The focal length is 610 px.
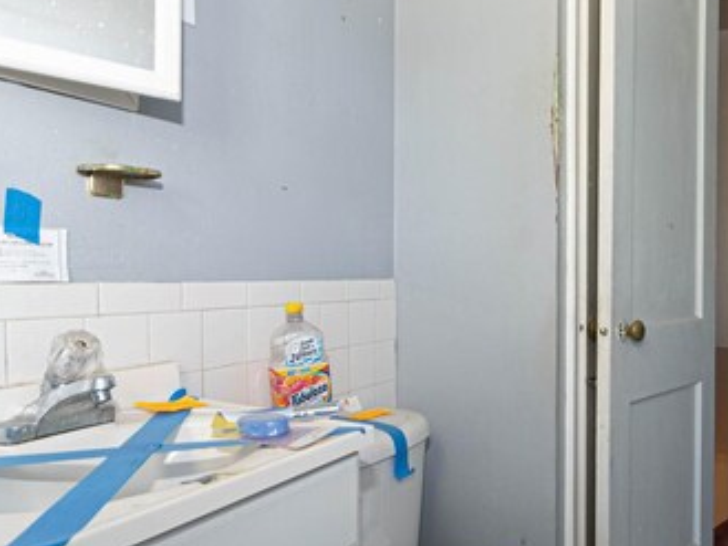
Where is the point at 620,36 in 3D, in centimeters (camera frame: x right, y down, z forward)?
(60, -55, 137)

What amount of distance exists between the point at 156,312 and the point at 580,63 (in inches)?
42.2

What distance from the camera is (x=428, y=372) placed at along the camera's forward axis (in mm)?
1601

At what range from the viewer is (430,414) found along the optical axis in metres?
1.60

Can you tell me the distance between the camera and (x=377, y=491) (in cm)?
116

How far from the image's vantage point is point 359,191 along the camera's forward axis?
5.07ft

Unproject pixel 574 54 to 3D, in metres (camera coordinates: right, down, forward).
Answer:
(0.49, -0.51, 1.39)

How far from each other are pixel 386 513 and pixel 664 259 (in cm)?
96

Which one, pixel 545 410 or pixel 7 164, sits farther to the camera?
pixel 545 410

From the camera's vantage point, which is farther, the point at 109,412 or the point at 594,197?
the point at 594,197

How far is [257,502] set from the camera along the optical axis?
696mm

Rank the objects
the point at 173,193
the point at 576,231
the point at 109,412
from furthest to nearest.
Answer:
the point at 576,231 → the point at 173,193 → the point at 109,412

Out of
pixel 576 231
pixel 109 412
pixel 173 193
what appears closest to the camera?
pixel 109 412

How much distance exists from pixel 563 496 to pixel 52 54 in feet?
4.39

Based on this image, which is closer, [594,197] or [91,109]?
[91,109]

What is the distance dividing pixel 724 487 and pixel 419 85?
2.30 metres

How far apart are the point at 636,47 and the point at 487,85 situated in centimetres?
37

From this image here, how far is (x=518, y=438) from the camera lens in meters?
1.45

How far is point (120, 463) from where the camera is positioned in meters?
0.74

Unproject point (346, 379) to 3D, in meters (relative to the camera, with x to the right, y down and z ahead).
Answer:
(-0.04, 0.25, 1.49)

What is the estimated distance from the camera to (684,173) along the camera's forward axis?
161 centimetres

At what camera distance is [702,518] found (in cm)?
171

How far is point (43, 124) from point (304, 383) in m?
0.63
